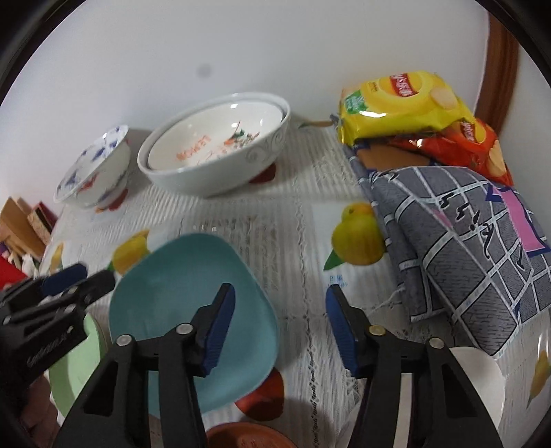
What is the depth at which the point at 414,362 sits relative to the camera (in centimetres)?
5.4

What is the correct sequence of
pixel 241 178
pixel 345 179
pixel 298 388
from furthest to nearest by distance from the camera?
pixel 345 179 > pixel 241 178 > pixel 298 388

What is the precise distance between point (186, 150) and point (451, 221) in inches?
13.41

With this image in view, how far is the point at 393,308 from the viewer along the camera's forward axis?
0.147 m

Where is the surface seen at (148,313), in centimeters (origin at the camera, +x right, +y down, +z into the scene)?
(-10.8, 6.4, 14.2)

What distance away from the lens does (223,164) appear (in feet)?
0.571

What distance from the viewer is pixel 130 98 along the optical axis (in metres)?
0.245

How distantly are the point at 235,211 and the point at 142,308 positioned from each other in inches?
5.24

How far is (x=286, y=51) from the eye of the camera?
0.227 metres

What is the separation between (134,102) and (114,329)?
14.13 inches

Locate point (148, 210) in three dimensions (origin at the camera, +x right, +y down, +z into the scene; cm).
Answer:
(-17.6, -3.3, 24.4)

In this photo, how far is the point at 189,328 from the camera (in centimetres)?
7.2

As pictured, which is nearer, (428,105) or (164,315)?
(164,315)

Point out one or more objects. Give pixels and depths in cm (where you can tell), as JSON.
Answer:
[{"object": "brown dish", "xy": [241, 436]}, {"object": "folded grey checked cloth", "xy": [465, 248]}, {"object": "pale green plate", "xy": [72, 365]}, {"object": "teal square plate", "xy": [172, 276], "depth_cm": 16.1}, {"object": "blue-patterned bowl", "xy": [93, 172]}, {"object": "white dish", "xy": [482, 379]}]

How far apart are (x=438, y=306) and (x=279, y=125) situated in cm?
21.0

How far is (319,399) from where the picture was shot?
0.387 feet

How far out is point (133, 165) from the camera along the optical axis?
32.7cm

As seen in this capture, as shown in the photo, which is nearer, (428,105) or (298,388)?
(298,388)
